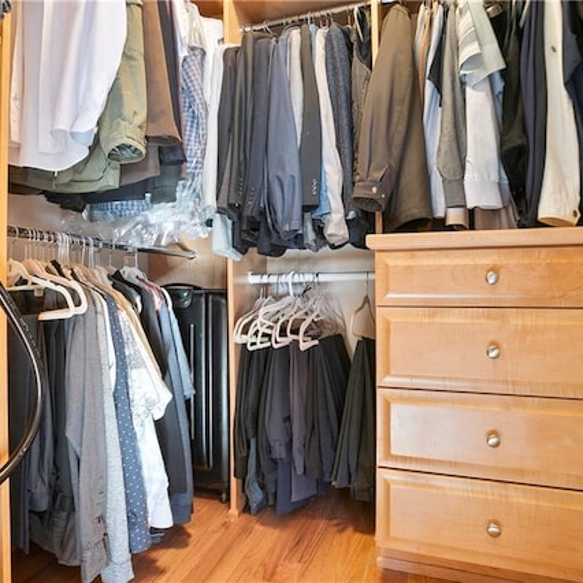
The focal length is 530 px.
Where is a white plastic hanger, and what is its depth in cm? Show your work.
Pixel: (41, 285)
Opposite edges: (8, 263), (73, 315)
Size in pixels = √((73 - 8)² + (315 - 263)²) = 83 px
Physical size ≈ 21.2 cm
Distance = focal length · physical size / size in pixels = 530 · 21.2 / 83 = 135.4 cm
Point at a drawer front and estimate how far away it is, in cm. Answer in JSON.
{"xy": [507, 438], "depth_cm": 132.2}
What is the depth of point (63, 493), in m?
1.365
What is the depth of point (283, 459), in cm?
173.3
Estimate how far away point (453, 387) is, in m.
1.364
